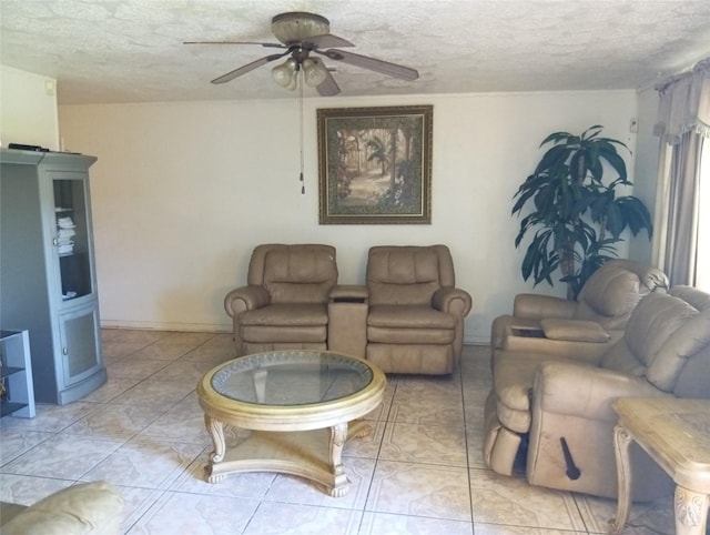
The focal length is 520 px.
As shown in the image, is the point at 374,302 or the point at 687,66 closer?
the point at 687,66

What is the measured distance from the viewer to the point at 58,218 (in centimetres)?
356

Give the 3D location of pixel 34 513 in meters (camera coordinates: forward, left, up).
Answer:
(1.20, 0.73, -0.56)

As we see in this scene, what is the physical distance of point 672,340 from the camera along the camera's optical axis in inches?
89.7

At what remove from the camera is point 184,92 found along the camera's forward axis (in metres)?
4.61

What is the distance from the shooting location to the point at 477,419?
131 inches

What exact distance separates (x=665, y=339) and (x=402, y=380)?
6.71ft

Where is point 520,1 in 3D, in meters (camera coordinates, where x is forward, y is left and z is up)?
(2.41, -0.76, 1.22)

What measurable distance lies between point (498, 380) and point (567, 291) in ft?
7.65

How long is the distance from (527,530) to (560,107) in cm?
362

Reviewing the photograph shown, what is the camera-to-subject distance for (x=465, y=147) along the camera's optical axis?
4766 millimetres

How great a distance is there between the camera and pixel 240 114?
5.04 metres

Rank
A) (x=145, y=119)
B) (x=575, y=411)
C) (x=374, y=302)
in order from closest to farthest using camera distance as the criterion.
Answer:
(x=575, y=411), (x=374, y=302), (x=145, y=119)

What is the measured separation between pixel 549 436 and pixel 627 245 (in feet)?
9.50

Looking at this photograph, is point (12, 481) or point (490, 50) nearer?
point (12, 481)

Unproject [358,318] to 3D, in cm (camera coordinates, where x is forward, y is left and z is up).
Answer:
(399, -3, -38)

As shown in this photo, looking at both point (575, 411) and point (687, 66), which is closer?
point (575, 411)

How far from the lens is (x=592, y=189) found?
4.14 metres

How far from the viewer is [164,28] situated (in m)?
2.76

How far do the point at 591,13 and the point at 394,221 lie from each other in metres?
2.60

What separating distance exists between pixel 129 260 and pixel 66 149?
4.17ft

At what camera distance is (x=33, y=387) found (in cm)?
352

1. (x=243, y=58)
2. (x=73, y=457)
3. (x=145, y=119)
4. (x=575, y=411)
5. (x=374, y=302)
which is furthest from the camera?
(x=145, y=119)
